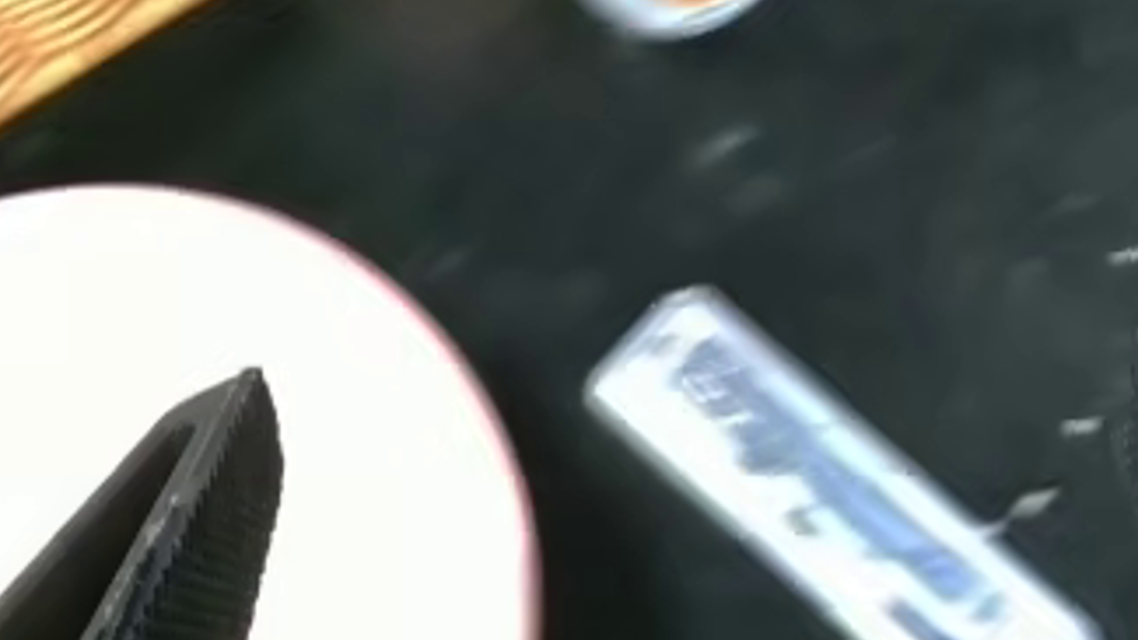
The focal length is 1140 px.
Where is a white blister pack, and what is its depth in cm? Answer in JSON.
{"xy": [702, 393], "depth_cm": 26.0}
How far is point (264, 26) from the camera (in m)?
0.282
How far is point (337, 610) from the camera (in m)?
0.243
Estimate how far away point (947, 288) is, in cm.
27.8
